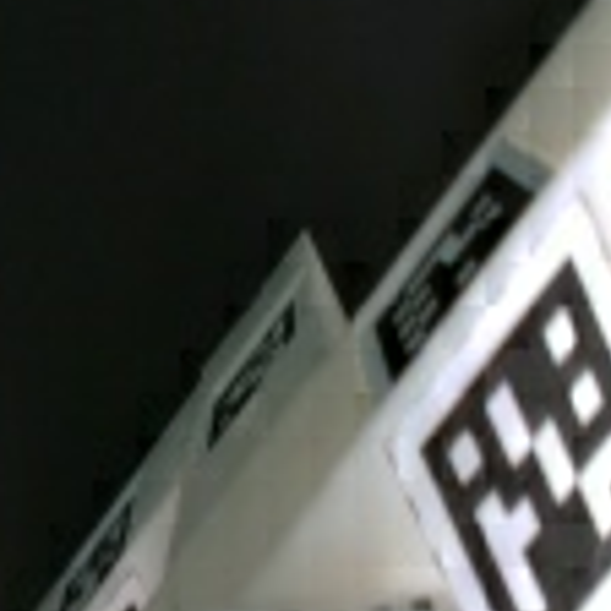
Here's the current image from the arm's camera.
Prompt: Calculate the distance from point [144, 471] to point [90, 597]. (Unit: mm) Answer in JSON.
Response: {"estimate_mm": 26}

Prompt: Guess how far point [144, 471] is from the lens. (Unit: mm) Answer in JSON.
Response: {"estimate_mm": 188}

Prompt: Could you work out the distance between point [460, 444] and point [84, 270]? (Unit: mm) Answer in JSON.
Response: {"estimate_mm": 121}

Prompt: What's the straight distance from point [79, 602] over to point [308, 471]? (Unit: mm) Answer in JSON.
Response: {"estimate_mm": 85}

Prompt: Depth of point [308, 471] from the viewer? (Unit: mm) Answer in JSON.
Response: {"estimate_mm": 100}

